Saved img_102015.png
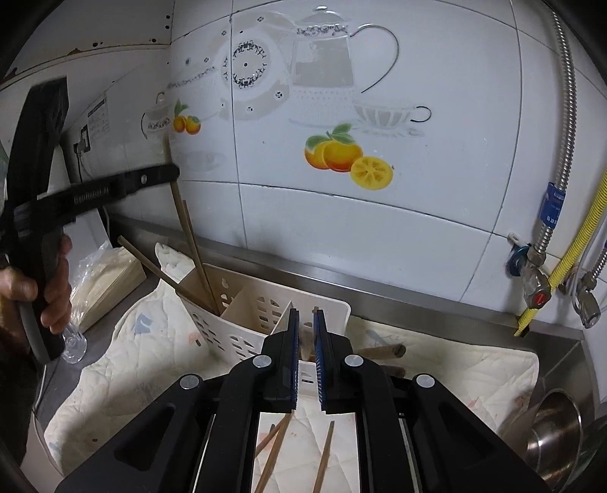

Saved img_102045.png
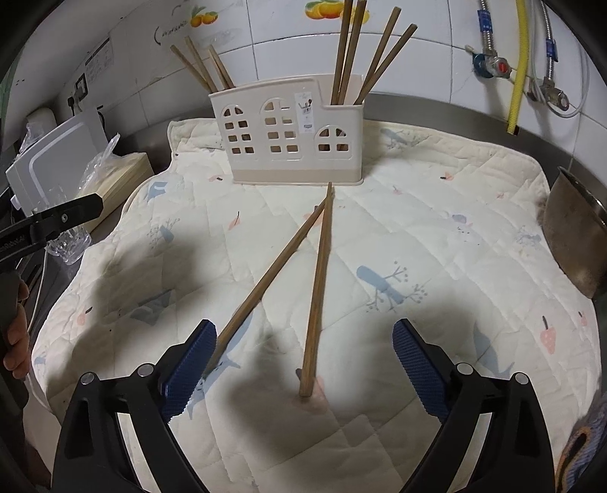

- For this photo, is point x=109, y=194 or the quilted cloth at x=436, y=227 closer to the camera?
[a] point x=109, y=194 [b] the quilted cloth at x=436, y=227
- b
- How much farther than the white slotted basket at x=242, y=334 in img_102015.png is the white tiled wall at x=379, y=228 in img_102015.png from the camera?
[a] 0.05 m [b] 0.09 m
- a
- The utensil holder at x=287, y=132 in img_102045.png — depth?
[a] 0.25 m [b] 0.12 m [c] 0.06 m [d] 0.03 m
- a
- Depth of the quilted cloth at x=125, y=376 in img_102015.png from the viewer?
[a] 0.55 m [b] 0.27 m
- b
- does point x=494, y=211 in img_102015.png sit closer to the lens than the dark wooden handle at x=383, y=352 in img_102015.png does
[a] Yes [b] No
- a
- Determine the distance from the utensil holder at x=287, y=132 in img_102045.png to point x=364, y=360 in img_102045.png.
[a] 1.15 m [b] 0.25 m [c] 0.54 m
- b
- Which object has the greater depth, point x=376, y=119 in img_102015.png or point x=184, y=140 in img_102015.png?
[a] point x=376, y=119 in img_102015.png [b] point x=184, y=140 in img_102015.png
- b
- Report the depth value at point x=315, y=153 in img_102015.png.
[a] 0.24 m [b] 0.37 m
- a
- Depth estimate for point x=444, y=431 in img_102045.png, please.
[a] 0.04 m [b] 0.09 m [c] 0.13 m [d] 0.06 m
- a
